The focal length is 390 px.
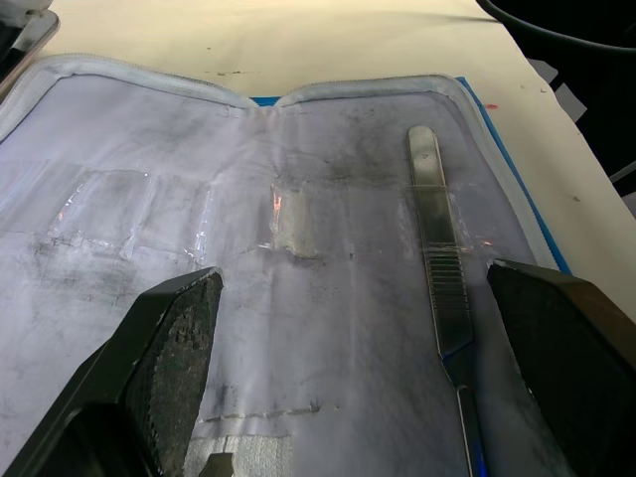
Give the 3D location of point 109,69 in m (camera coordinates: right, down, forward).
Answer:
(-0.094, -0.075, 0.176)

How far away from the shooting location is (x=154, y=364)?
0.205ft

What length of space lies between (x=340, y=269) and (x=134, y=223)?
0.207 feet

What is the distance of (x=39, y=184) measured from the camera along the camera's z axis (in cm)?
12.7

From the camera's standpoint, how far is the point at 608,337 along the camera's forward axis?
0.201ft

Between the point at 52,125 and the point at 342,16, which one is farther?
the point at 342,16

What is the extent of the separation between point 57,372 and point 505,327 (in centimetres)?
10.6

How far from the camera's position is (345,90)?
6.92 inches

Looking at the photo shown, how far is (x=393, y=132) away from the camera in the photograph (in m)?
0.15

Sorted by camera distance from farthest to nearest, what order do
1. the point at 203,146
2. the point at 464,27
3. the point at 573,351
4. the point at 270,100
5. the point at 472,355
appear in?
the point at 464,27, the point at 270,100, the point at 203,146, the point at 472,355, the point at 573,351

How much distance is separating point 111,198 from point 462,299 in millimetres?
109

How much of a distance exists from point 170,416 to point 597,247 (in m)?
0.12

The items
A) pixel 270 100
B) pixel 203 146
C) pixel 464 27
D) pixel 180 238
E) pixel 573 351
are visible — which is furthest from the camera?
pixel 464 27

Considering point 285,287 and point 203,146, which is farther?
point 203,146

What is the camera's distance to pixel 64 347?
0.09 m

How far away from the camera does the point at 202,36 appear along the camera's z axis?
0.776 ft

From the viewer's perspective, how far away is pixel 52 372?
0.09 metres

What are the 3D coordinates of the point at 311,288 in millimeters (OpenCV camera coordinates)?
(-2, 14, 106)

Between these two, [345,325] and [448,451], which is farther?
[345,325]

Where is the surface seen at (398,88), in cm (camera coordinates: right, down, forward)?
(3.5, -6.4, 17.2)

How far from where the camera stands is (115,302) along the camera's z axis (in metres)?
0.10

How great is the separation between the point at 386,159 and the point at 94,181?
99 mm
